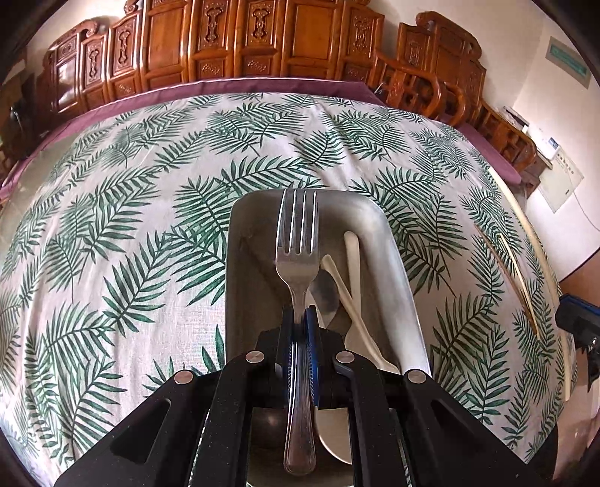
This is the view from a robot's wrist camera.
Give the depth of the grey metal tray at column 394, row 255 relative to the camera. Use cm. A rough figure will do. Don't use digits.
Sixteen centimetres.
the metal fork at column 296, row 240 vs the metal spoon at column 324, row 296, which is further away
The metal spoon.
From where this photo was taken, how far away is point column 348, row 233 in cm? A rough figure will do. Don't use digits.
Twenty-two centimetres.
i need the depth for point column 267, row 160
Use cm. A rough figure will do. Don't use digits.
Twenty-eight centimetres.
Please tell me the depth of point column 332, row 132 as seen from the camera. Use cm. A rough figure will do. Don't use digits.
Thirty-four centimetres.
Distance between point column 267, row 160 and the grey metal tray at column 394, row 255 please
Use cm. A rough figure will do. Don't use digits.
Twenty centimetres.
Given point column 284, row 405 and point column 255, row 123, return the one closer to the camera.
Point column 284, row 405.
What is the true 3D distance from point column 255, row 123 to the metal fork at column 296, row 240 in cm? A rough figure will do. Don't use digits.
Twenty-eight centimetres.
